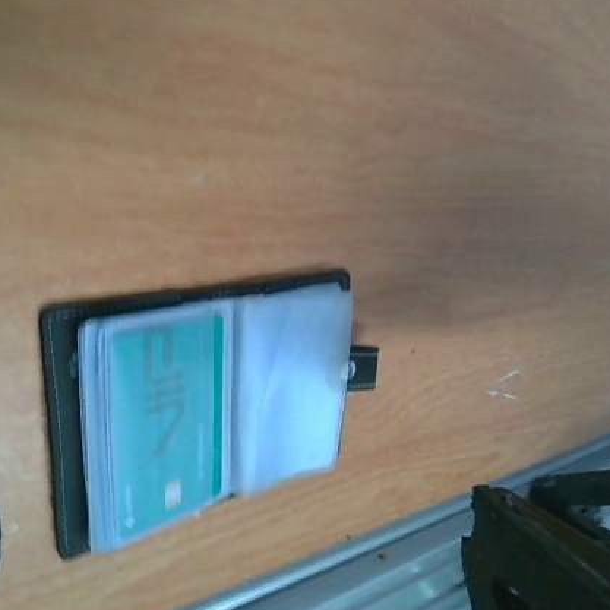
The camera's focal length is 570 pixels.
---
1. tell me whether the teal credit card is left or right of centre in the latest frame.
Left
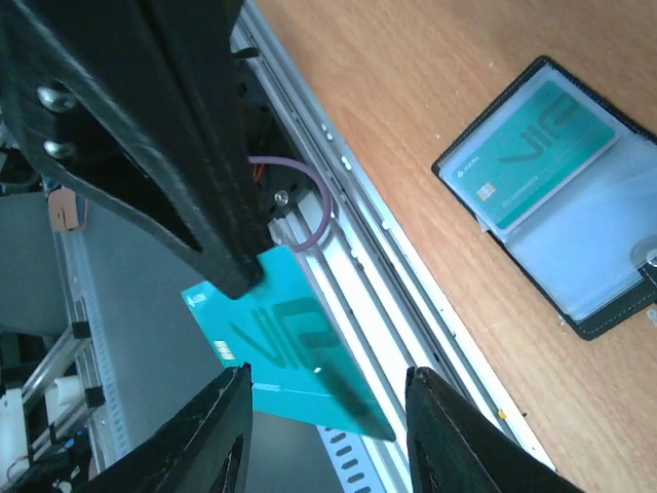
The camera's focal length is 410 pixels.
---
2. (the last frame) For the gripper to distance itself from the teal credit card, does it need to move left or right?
Left
